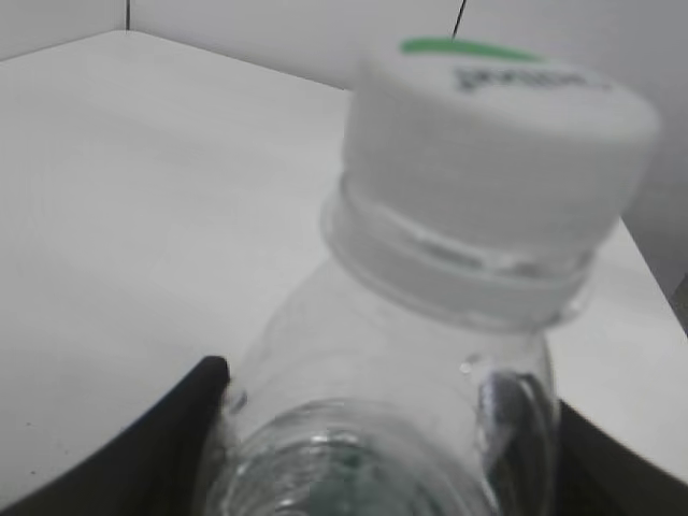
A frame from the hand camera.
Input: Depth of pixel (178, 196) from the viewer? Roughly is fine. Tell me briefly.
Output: Maybe 373 mm.
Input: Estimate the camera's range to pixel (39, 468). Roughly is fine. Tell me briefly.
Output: 194 mm from the camera.
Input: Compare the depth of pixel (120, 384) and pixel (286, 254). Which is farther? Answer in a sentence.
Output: Pixel (286, 254) lies farther out.
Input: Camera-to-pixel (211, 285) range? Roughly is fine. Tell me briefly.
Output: 299 mm, roughly.
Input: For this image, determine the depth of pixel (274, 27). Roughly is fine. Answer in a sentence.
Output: I'd say 665 mm.
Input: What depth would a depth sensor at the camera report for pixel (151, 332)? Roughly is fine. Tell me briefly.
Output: 261 mm, roughly.
